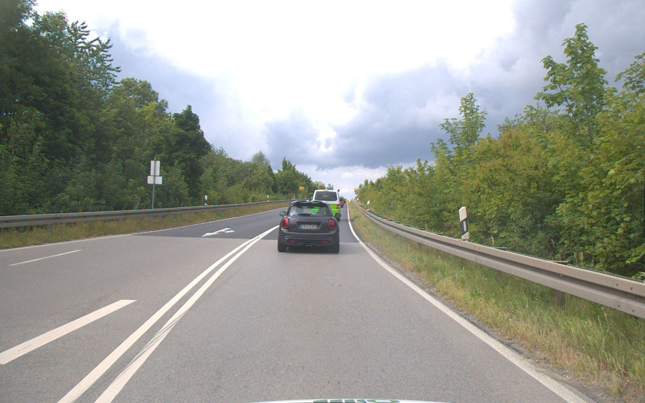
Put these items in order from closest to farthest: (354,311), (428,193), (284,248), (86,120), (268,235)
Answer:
(354,311) < (284,248) < (428,193) < (268,235) < (86,120)

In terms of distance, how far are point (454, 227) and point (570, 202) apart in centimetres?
663

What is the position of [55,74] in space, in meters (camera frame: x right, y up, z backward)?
(-14.37, 6.21, -28.62)

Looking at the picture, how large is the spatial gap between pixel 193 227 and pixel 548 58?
17771 mm

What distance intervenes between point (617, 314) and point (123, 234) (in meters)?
17.7

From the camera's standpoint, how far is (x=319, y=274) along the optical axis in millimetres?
10802

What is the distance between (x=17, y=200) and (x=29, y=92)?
1222 cm

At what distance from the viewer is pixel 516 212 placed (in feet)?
39.7

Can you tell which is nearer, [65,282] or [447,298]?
[447,298]

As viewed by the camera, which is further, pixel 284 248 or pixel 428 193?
pixel 428 193

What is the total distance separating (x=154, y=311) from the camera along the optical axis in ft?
23.8

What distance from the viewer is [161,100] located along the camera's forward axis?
4859cm

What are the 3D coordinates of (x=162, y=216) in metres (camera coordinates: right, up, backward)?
(-7.65, -0.81, -25.12)

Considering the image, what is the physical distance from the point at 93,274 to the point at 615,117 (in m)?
9.65

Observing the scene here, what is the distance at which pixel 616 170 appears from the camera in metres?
8.04

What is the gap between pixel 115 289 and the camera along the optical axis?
9.00 meters

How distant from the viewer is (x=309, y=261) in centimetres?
1317

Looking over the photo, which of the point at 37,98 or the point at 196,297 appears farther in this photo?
the point at 37,98

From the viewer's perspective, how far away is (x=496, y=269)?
884 centimetres

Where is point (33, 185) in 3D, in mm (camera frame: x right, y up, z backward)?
(-11026, 469, -20332)

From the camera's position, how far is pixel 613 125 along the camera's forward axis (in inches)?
311

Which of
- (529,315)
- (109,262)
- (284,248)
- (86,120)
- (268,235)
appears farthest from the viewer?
(86,120)

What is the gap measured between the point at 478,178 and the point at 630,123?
569cm
